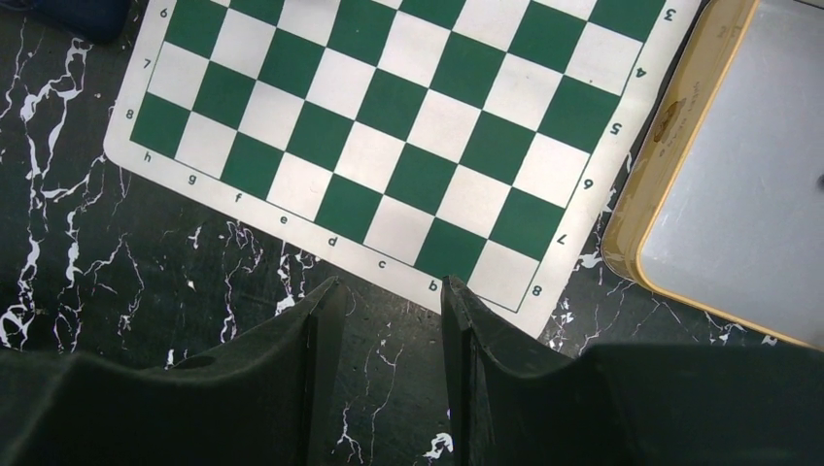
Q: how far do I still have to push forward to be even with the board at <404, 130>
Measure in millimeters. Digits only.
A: 147
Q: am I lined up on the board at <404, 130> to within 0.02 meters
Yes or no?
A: no
